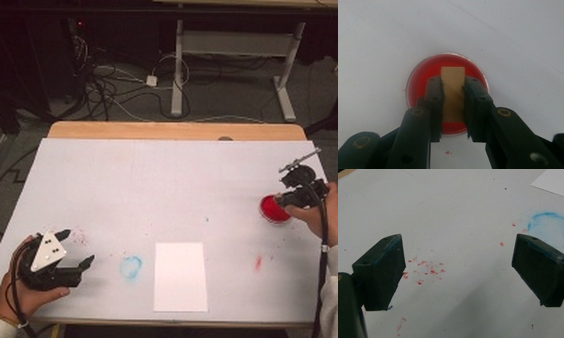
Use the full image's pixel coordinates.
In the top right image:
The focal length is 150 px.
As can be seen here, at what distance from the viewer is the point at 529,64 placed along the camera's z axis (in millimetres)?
181

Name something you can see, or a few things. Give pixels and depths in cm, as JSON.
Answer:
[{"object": "tan block", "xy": [453, 88], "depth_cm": 9.5}]

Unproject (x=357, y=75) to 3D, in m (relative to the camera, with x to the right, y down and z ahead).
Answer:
(-0.093, -0.009, 0.145)

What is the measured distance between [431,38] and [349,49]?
8.4cm

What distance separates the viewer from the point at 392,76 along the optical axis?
0.15 m

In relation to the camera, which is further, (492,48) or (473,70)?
(492,48)

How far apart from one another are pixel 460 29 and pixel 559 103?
13.9 centimetres

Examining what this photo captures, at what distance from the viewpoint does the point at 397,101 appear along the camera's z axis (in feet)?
0.49

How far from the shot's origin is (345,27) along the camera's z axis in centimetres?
14.9

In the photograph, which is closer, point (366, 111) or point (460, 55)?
point (366, 111)

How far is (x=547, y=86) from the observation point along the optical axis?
182mm

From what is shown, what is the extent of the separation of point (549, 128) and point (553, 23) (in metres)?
0.12

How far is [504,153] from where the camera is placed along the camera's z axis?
2.48 inches

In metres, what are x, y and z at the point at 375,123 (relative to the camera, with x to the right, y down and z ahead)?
(-0.073, 0.037, 0.142)

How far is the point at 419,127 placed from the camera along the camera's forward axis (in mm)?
62

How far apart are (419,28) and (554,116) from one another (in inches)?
6.99

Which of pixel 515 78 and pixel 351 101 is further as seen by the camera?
pixel 515 78

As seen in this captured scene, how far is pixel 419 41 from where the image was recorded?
0.16m
